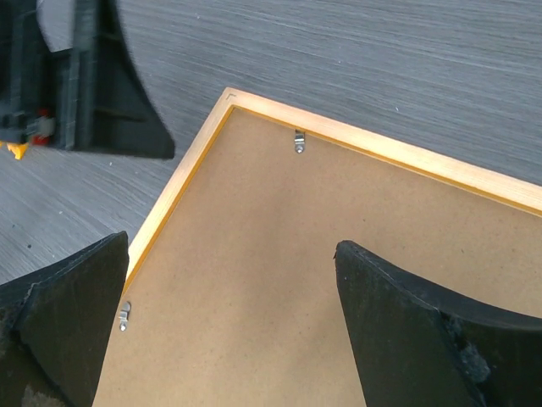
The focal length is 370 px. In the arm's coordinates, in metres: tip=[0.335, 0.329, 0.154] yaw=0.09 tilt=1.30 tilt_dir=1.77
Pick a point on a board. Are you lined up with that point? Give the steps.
Board: at (234, 339)
Where the gripper would land if it went straight down: (297, 295)
Offset right in the image ≈ -0.050 m
Offset up in the image ≈ -0.030 m
Image right, in the arm's axes = (cos(yaw), sin(yaw)) = (cos(0.09), sin(0.09)) = (0.996, 0.090)
Image up, in the arm's axes = (-sin(yaw), cos(yaw)) = (-0.090, 0.996)
Move = offset right × image right + offset up × image up = -0.050 × (0.996, 0.090) + (-0.030) × (-0.090, 0.996) = (-0.047, -0.034) m
New position = tip + move = (0.335, 0.329) + (-0.047, -0.034) = (0.288, 0.295) m
Length of the move = √((-0.047)² + (-0.034)²) = 0.058 m
Lined up (within 0.02 m)? 0.058 ≥ 0.02, so no
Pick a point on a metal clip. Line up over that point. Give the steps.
Metal clip: at (299, 133)
Where the gripper would land if it went straight down: (297, 295)
Offset right in the image ≈ 0.010 m
Offset up in the image ≈ 0.133 m
Image right, in the arm's axes = (cos(yaw), sin(yaw)) = (cos(0.09), sin(0.09)) = (0.996, 0.090)
Image up, in the arm's axes = (-sin(yaw), cos(yaw)) = (-0.090, 0.996)
Move = offset right × image right + offset up × image up = 0.010 × (0.996, 0.090) + 0.133 × (-0.090, 0.996) = (-0.002, 0.133) m
New position = tip + move = (0.335, 0.329) + (-0.002, 0.133) = (0.333, 0.462) m
Length of the move = √((-0.002)² + 0.133²) = 0.133 m
Already lined up (within 0.02 m)? 0.133 ≥ 0.02, so no
